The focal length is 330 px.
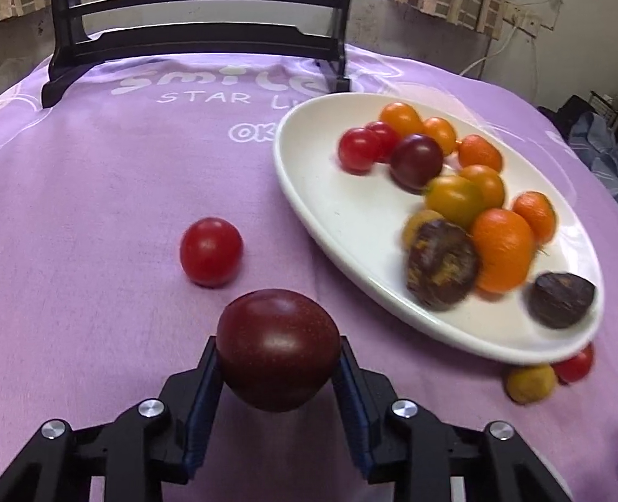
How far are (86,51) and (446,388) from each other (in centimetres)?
49.7

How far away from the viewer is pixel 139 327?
0.433 ft

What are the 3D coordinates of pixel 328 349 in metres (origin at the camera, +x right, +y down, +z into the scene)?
(0.006, 0.031, 0.100)

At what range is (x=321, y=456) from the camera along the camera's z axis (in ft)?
0.366

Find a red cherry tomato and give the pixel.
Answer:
(210, 252)

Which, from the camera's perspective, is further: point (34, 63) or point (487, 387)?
point (34, 63)

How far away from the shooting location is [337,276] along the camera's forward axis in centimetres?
17.0

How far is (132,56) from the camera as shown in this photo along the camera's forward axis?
1.048 ft

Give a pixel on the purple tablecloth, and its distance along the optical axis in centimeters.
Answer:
(11, 260), 13.4 centimeters

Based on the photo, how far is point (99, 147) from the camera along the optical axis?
0.209 m

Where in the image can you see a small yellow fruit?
[531, 383]

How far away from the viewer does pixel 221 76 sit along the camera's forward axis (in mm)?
324

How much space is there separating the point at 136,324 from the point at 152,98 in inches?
9.25

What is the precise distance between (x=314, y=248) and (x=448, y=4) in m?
0.857

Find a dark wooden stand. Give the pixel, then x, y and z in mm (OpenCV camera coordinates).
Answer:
[195,44], at (-128, -250, 326)

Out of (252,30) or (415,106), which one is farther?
(252,30)

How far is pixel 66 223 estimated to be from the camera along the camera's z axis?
6.29 inches

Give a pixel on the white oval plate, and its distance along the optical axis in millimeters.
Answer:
(336, 211), 195 millimeters

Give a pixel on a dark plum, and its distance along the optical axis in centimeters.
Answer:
(277, 348), 9.3 centimeters

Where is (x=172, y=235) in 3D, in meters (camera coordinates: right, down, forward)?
(-0.074, -0.009, 0.170)

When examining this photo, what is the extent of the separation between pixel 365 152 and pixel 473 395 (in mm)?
161

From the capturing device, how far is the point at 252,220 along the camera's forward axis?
188 mm

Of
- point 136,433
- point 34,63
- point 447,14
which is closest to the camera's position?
point 136,433
